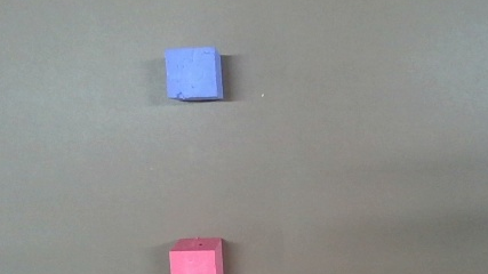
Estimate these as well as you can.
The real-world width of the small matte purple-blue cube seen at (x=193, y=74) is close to seven centimetres.
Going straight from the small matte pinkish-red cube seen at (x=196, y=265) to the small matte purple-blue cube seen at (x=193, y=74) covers twenty-four centimetres.
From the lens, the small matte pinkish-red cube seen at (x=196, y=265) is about fifty-seven centimetres away.
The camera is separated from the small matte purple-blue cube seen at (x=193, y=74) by fifty-three centimetres.
